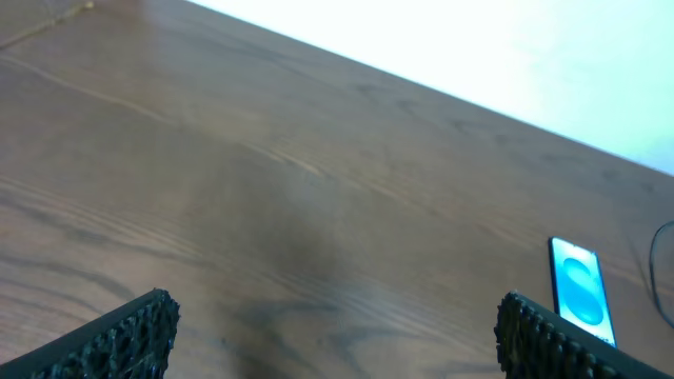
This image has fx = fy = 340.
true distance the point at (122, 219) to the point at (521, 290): 50 cm
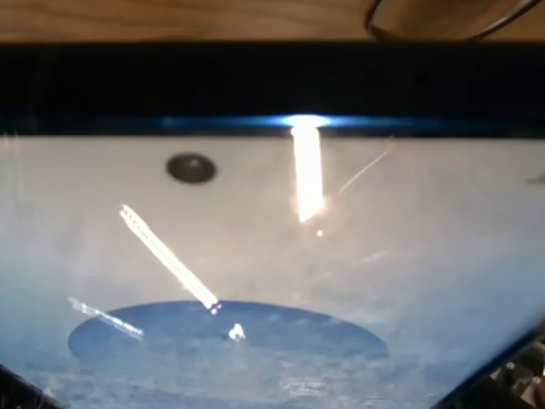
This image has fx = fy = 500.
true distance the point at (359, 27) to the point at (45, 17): 22 cm
